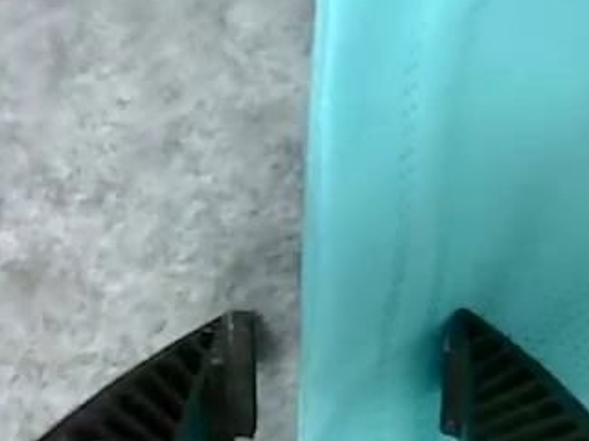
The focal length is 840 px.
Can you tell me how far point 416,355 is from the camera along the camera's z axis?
0.12m

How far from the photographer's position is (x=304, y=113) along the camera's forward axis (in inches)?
4.23

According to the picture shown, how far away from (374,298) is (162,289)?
3.0 centimetres

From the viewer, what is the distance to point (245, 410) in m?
0.11

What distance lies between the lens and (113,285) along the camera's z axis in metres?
0.12

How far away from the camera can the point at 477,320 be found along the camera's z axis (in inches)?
4.54

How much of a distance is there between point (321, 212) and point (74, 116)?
3.5 centimetres

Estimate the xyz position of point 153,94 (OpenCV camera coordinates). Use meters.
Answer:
(-0.018, -0.016, 0.106)

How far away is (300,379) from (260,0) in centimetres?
5.5

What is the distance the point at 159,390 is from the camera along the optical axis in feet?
0.35

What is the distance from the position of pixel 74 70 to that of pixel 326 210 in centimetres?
3.7

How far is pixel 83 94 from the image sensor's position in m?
0.11

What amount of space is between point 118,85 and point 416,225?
43 millimetres

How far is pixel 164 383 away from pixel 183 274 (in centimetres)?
1.6

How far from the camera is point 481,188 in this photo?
0.11 meters

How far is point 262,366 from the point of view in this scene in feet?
0.40

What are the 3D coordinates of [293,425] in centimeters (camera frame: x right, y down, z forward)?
(0.0, 3.1, 12.8)

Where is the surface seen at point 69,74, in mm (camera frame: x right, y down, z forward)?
(-28, -18, 105)
